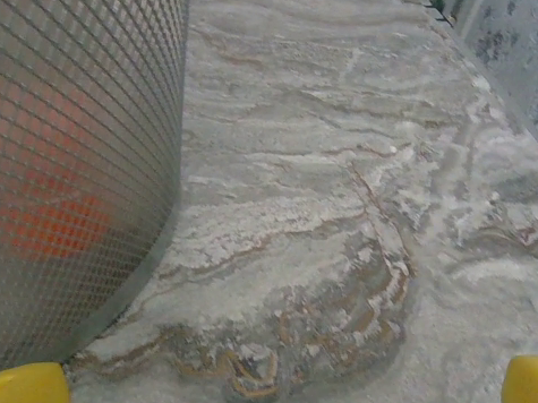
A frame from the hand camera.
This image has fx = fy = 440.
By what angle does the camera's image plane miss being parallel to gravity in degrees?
47°
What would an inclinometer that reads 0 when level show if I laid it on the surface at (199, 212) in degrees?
0°
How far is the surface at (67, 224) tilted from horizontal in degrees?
86°
